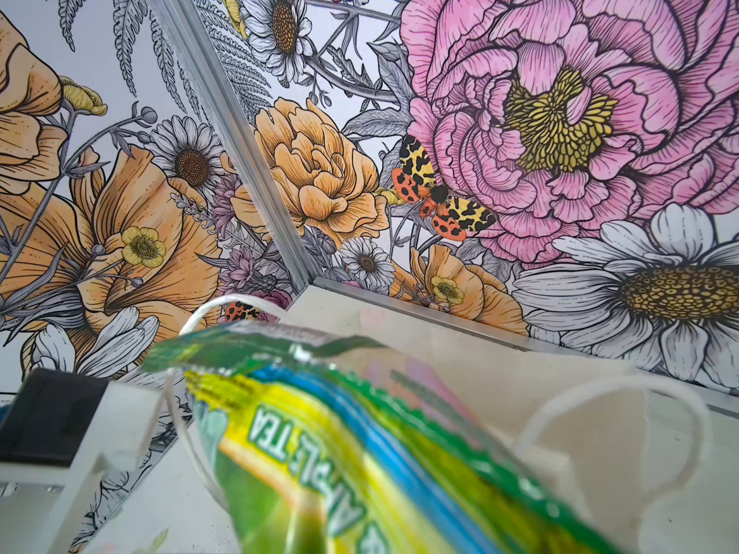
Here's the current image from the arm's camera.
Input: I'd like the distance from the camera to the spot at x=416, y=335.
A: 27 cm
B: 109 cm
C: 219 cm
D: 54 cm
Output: D
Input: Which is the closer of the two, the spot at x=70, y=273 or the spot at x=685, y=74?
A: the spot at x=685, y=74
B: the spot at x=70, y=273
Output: A
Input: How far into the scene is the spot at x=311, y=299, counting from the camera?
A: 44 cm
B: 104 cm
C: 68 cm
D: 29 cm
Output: C
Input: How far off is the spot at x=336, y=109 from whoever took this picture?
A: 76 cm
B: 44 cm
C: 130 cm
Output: B
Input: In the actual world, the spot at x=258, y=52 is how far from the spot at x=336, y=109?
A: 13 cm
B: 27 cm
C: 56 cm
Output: A
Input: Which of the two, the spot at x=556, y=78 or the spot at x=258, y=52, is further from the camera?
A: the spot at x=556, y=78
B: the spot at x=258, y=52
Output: B
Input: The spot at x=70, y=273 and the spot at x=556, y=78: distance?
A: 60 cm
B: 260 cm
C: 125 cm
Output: A
